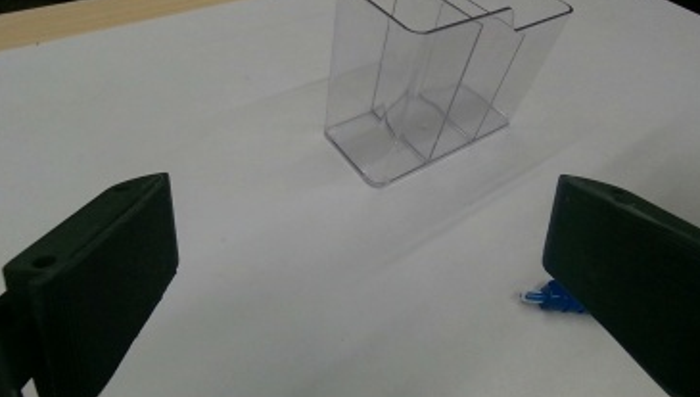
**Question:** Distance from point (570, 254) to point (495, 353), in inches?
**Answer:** Close to 4.8 in.

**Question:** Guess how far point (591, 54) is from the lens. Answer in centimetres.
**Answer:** Close to 37.9 cm.

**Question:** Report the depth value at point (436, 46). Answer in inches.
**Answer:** The camera is 7.2 in from point (436, 46).

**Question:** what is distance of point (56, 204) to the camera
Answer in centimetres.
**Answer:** Depth: 21.6 cm.

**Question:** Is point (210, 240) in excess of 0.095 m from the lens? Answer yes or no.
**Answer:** yes

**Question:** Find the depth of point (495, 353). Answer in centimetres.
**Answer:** 19.7 cm from the camera.

